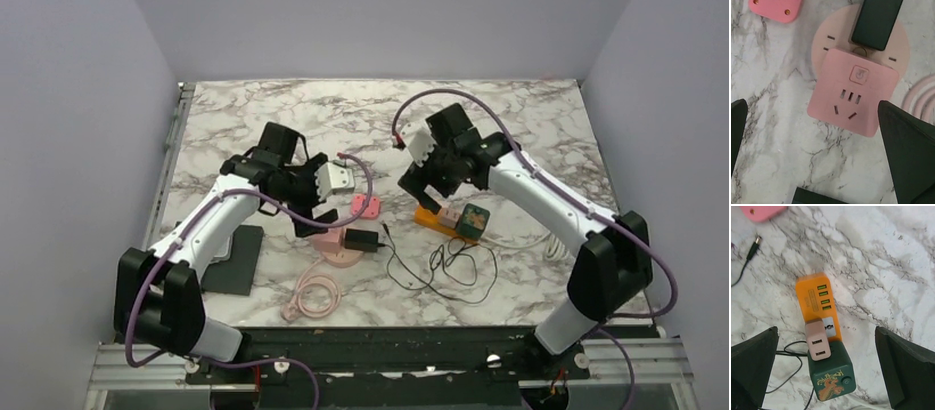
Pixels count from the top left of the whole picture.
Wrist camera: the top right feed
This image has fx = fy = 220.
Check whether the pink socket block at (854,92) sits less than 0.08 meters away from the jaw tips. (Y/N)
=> Y
